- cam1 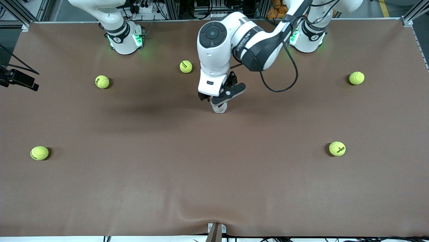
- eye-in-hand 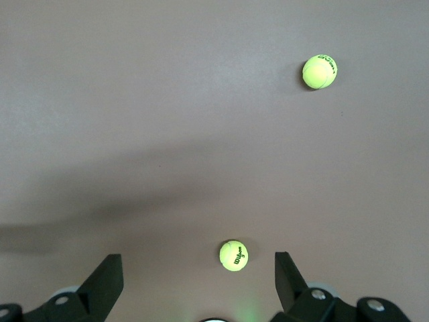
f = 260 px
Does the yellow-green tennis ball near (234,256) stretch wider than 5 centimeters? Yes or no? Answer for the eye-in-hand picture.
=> Yes.
